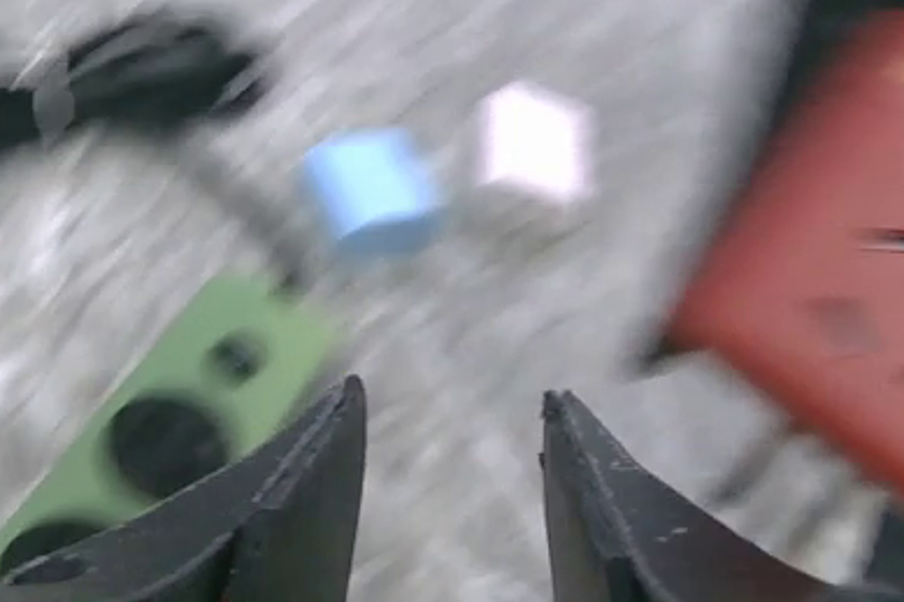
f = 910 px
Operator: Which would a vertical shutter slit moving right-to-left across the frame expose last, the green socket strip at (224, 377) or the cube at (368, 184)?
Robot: The green socket strip
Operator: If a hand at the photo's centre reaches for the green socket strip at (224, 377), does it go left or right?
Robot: Left
